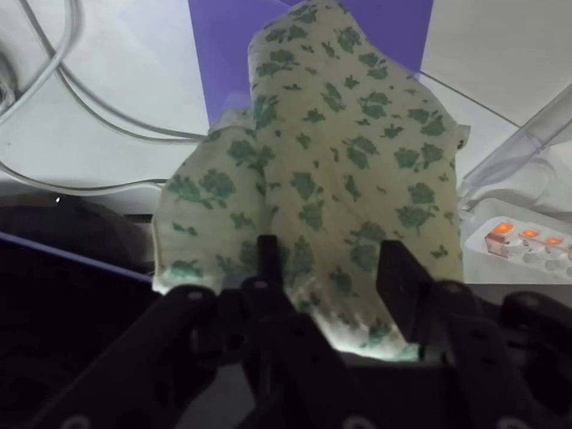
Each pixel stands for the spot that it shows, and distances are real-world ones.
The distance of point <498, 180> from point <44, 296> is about 67.2 cm.
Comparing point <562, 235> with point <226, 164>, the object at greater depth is point <562, 235>.
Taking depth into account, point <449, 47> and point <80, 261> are 60.4 cm apart.
